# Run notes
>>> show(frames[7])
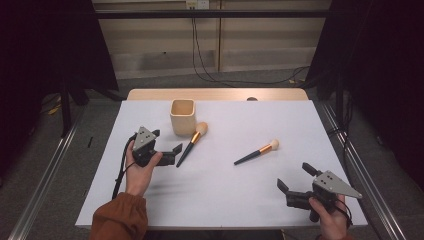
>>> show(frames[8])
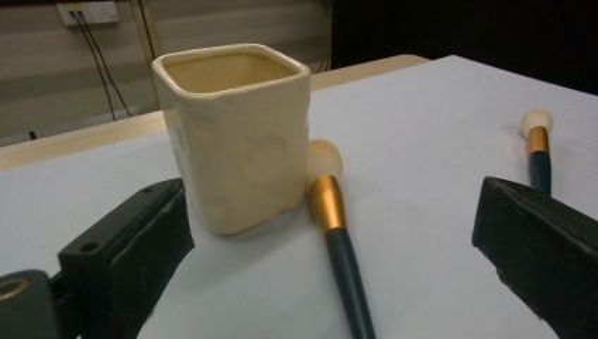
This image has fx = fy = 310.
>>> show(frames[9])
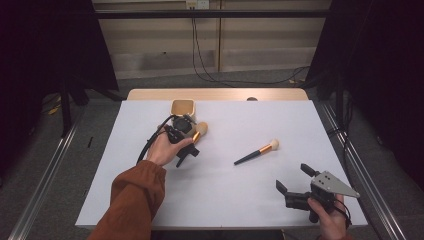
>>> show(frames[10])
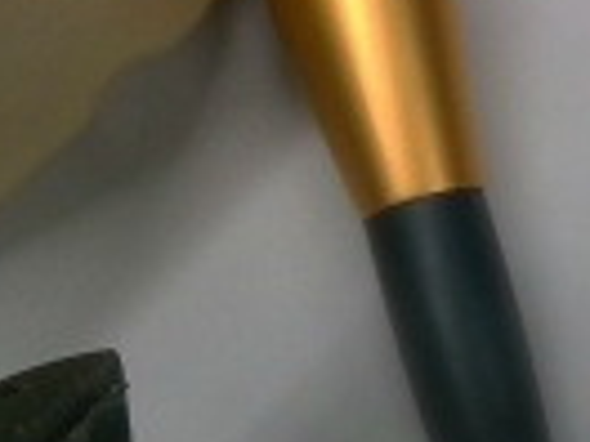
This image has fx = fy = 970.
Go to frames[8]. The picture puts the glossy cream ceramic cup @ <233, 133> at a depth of 16.9 cm.
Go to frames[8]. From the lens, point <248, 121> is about 17.0 cm away.
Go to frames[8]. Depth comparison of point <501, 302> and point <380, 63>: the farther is point <380, 63>.
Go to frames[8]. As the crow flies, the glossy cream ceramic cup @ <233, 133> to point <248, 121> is 1.1 cm.
